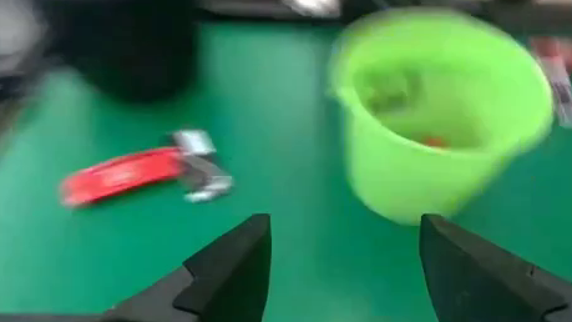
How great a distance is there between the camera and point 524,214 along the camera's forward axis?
0.335 meters

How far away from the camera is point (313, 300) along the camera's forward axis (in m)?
0.298

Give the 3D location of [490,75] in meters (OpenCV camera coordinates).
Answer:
(0.166, -0.069, 0.316)

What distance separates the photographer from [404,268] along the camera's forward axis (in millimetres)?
309

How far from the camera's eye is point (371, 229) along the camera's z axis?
0.332 metres

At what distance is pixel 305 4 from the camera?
0.499m

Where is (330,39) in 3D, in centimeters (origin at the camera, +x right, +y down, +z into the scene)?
(5.5, -14.7, 48.7)

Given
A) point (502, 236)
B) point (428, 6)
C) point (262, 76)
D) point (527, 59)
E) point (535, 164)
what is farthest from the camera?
point (428, 6)

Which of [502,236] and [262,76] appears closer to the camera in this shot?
[502,236]

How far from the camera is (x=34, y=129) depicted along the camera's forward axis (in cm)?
41.1

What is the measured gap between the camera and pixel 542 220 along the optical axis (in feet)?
1.086

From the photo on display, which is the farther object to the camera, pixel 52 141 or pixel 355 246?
pixel 52 141

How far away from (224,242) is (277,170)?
0.936 ft

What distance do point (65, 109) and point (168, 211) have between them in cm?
17.6

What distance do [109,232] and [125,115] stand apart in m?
0.132

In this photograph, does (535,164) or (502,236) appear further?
(535,164)

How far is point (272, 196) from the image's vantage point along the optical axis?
0.354 m

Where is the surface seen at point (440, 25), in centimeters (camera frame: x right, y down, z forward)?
(12.5, -10.9, 31.8)

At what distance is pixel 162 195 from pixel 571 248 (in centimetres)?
34.7

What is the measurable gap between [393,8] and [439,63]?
193mm

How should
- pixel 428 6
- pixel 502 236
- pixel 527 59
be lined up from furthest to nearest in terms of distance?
pixel 428 6
pixel 502 236
pixel 527 59

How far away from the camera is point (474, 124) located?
34.6 centimetres

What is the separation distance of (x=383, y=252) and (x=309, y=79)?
0.212 m
